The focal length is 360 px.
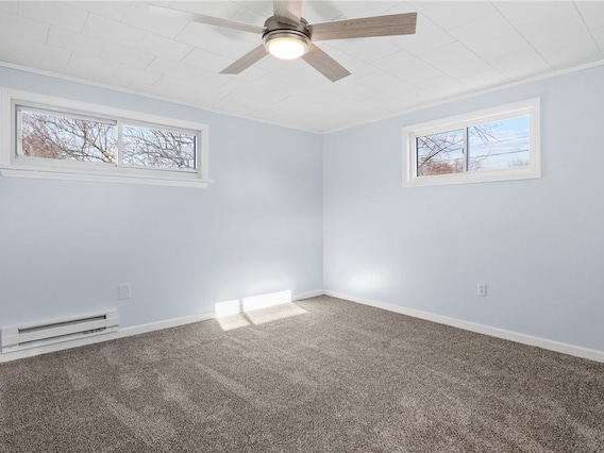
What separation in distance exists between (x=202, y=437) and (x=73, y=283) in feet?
6.70

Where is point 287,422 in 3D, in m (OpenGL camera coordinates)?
(-0.08, -1.08, -1.97)

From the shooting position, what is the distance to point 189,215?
385 centimetres

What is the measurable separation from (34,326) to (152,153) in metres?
1.84

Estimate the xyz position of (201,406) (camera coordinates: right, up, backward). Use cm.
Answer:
(-60, -108, -216)

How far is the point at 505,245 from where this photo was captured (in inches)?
128

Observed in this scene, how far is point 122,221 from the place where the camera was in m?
3.41

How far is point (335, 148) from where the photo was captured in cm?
493

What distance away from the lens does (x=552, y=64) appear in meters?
2.77

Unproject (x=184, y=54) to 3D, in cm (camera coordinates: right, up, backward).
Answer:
(-86, 126, -266)

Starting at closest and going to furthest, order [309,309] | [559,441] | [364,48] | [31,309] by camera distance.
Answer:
[559,441] < [364,48] < [31,309] < [309,309]

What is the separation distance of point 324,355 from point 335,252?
7.13ft

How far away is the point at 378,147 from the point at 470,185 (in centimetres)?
128

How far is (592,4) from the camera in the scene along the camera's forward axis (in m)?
1.97

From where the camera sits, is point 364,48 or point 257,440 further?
point 364,48

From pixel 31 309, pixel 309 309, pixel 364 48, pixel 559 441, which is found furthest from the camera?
pixel 309 309

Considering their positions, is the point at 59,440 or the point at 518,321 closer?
the point at 59,440

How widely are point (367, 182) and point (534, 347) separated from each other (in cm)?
249

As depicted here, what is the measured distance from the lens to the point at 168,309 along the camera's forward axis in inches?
146

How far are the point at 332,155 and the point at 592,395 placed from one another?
3732mm

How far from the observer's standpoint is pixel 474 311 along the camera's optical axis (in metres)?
3.49

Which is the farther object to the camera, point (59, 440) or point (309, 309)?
point (309, 309)

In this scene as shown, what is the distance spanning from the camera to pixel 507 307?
10.6 ft
